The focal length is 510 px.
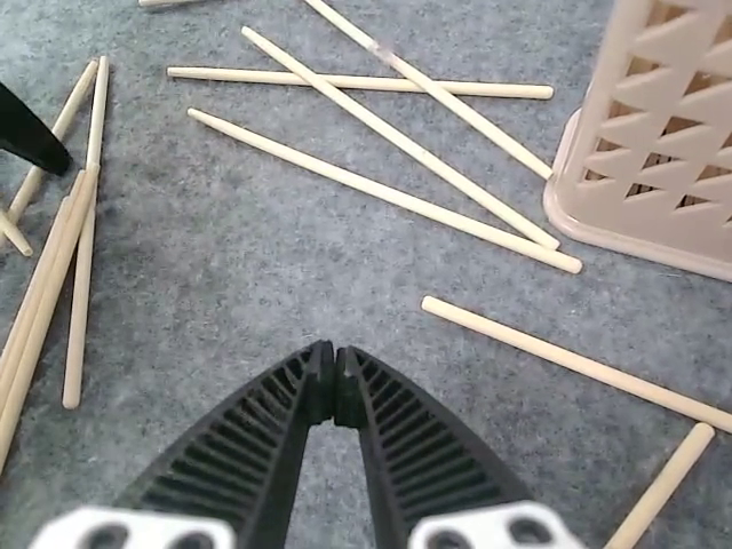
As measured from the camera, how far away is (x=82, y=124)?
0.868 feet

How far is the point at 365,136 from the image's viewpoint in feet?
0.79

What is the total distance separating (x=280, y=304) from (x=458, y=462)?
128 mm

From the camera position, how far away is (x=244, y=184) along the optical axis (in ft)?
0.77

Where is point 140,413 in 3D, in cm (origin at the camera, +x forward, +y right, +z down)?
(19.0, -8.7, 5.1)

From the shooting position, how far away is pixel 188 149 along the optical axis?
248 millimetres

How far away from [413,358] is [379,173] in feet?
0.28

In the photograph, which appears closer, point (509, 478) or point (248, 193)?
point (509, 478)

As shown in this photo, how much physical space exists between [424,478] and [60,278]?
192mm

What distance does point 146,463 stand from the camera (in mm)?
182

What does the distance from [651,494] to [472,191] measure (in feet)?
0.41

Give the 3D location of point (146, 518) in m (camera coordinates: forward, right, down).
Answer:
(0.073, -0.033, 0.034)

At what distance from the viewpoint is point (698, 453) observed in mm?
161

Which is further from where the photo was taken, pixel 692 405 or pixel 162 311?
pixel 162 311

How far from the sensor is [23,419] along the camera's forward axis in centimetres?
19.4

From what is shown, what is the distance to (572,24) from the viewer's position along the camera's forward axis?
0.26m

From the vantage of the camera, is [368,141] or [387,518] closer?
[387,518]
